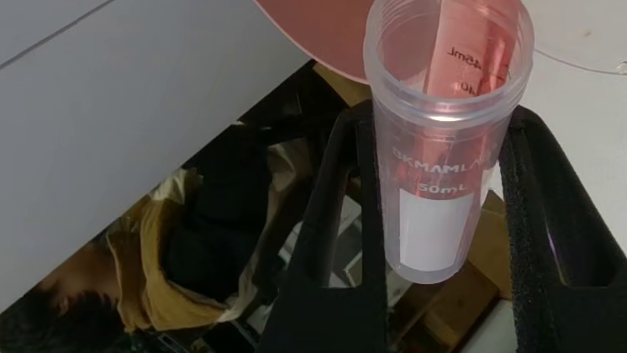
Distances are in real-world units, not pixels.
* **distance from the spot at (248, 148) to the spot at (547, 70):** 33.6 in.
* **the spot at (324, 49) depth from viewpoint:** 10.7 in.
* **depth of the spot at (248, 148):** 42.7 in.
* **depth reading for the spot at (625, 334):** 2.6 in.
